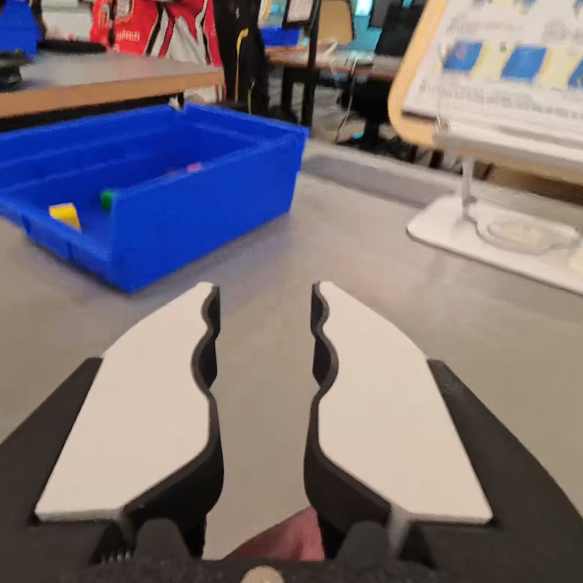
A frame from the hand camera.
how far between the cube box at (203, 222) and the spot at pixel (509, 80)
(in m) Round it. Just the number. 0.32
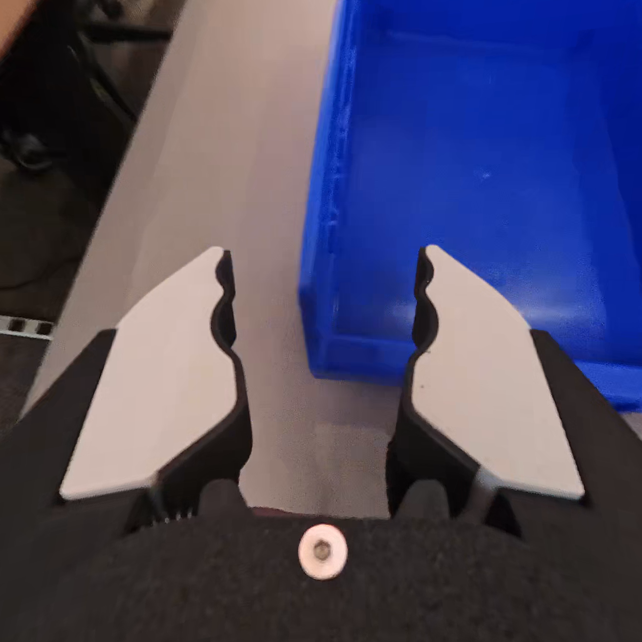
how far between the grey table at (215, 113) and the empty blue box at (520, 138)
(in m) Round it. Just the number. 0.22
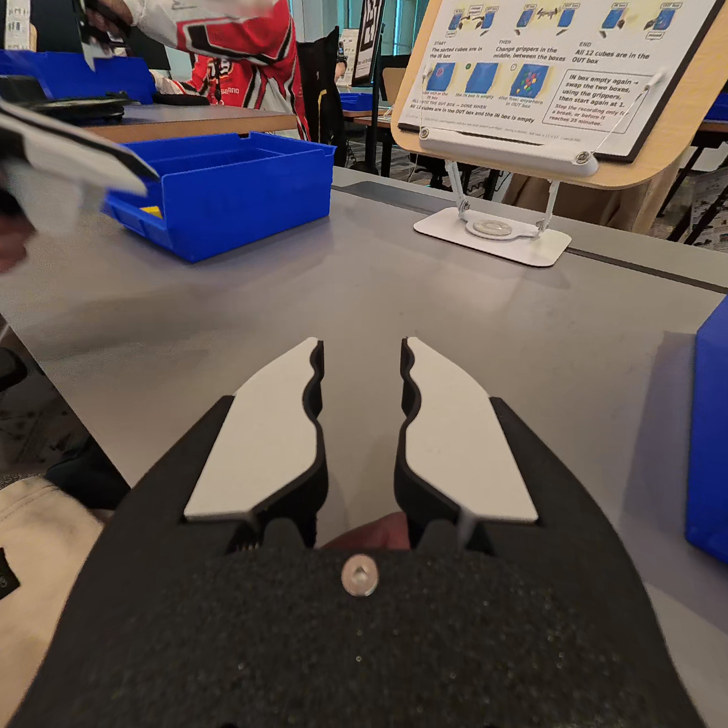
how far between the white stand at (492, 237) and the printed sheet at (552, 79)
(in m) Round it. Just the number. 0.18
